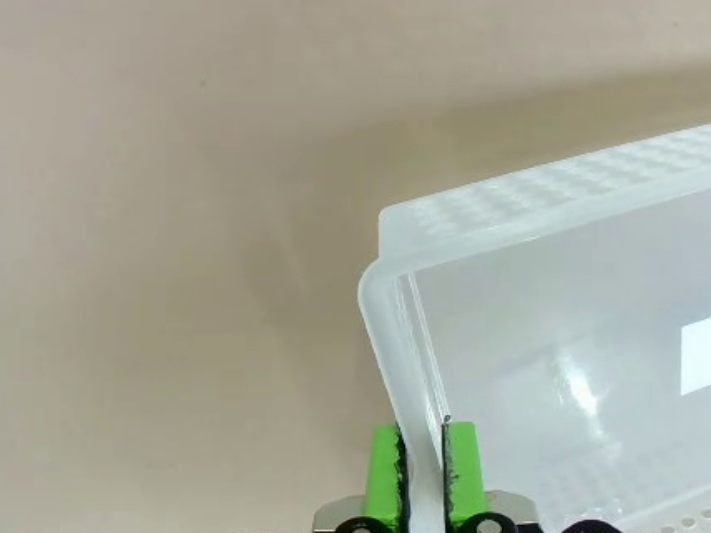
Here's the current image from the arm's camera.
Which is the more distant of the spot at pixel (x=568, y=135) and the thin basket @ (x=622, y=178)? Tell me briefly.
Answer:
It would be the spot at pixel (x=568, y=135).
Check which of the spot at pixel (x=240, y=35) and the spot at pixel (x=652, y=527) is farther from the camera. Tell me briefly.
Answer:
Farther: the spot at pixel (x=652, y=527)
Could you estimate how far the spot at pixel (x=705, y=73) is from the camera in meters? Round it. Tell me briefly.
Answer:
Estimated at 0.20 m.
